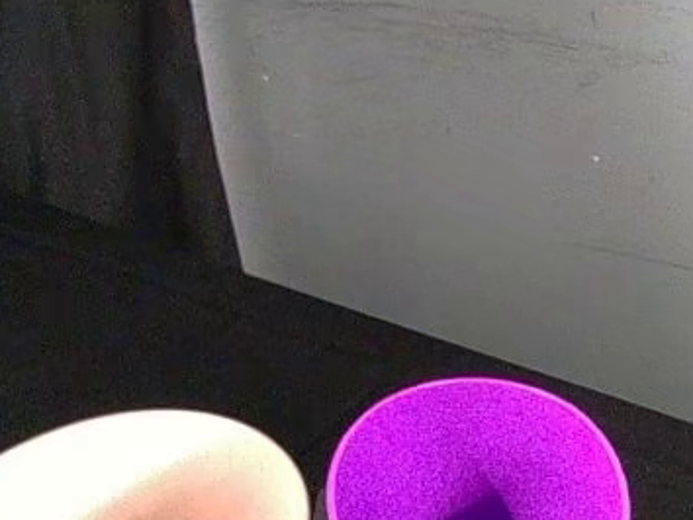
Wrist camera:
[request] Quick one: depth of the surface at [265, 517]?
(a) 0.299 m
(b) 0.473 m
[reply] (a) 0.299 m
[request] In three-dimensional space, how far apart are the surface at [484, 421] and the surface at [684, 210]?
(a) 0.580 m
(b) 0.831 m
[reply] (a) 0.580 m
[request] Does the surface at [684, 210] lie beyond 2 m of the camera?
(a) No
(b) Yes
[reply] (a) No
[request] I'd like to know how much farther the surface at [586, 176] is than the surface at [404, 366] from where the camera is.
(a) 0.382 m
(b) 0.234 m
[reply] (b) 0.234 m
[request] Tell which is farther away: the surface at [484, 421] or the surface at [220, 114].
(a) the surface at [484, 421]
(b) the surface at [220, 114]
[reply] (b) the surface at [220, 114]
